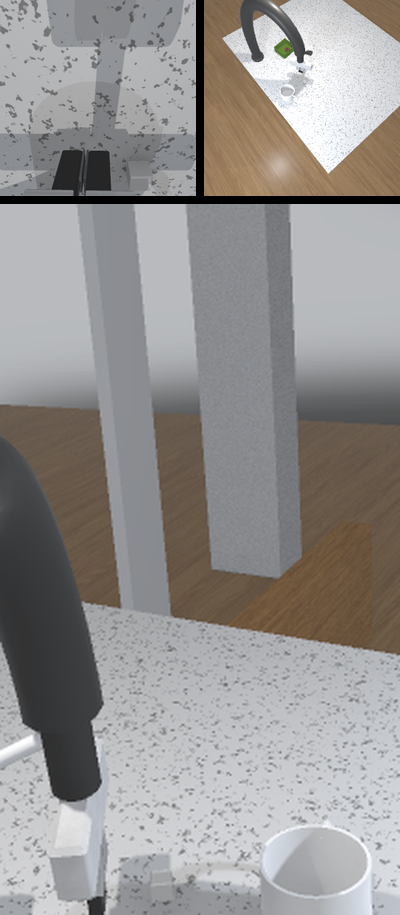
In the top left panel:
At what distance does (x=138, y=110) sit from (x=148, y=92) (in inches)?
0.68

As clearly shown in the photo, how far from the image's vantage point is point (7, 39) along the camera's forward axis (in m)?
0.11

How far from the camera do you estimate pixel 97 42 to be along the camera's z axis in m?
0.12

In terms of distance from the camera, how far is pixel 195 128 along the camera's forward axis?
15.1 cm

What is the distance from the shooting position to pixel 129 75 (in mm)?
126

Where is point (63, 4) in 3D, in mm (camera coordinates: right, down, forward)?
(-21, -57, 105)

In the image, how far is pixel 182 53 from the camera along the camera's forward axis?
0.390 ft

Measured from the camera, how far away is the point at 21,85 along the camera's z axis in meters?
0.13

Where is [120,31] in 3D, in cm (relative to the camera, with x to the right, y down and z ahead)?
(1.5, -4.3, 11.2)

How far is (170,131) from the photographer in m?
0.15

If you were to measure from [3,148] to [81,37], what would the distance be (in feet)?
0.41

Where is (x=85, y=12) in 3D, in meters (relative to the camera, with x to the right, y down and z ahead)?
(-0.008, -0.053, 0.107)

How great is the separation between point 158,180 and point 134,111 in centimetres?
9.6

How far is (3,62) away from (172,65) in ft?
0.39

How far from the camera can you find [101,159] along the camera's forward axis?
109 mm

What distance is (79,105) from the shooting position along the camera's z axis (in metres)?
0.14

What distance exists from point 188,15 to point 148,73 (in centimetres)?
4.3
